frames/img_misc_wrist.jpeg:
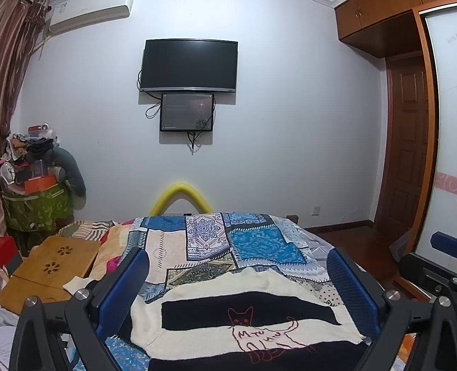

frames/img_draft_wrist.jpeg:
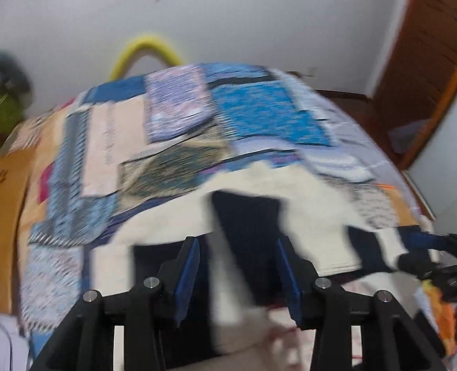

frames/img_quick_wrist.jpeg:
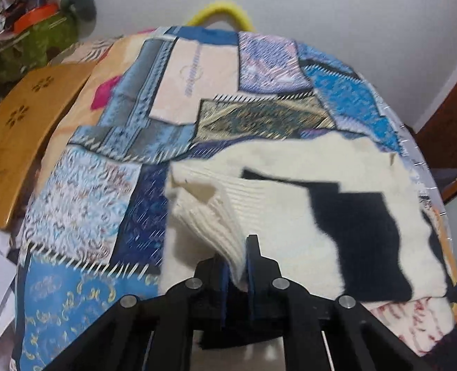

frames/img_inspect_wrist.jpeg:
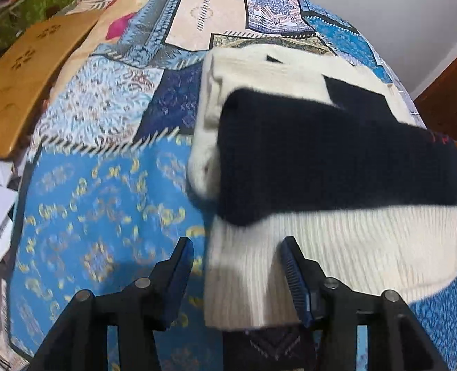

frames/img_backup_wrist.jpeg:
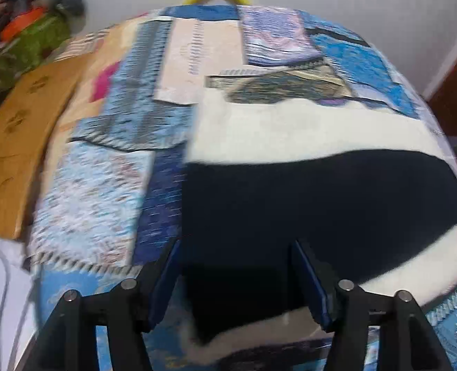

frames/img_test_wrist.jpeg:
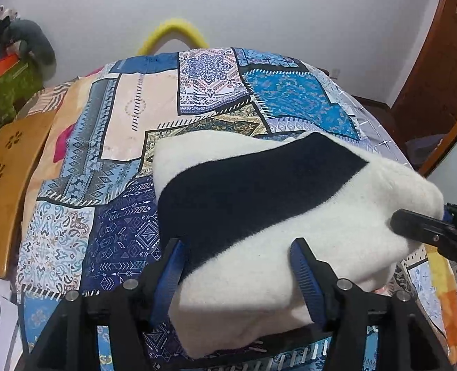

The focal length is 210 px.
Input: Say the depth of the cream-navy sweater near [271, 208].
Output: 0.15 m
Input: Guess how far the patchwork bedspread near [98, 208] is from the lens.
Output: 0.28 m
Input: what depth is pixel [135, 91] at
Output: 0.47 m
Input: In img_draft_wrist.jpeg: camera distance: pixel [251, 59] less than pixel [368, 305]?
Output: nope
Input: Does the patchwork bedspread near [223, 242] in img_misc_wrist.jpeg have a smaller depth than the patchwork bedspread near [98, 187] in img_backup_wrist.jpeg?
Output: nope
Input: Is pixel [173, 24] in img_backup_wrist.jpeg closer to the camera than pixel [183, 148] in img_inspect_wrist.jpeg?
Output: nope
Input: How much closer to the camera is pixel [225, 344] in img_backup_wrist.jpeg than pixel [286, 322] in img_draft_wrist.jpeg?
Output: 0.07 m
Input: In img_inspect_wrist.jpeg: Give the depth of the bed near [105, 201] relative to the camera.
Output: 0.16 m
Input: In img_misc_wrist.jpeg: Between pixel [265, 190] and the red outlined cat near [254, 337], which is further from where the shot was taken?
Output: pixel [265, 190]
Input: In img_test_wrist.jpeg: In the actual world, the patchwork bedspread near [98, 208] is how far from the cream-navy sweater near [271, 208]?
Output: 0.27 m
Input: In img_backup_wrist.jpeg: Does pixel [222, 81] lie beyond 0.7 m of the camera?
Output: nope
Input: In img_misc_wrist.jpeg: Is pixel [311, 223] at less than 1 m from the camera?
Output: nope
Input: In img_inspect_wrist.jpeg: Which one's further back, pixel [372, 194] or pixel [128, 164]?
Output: pixel [128, 164]
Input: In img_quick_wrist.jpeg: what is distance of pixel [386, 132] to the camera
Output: 0.43 m
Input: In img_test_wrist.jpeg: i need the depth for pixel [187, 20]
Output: 1.01 m
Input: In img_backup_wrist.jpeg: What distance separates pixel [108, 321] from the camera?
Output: 0.05 m
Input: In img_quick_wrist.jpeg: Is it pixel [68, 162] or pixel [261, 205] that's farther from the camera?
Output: pixel [68, 162]
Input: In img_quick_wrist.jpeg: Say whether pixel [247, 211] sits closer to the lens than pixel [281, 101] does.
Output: yep
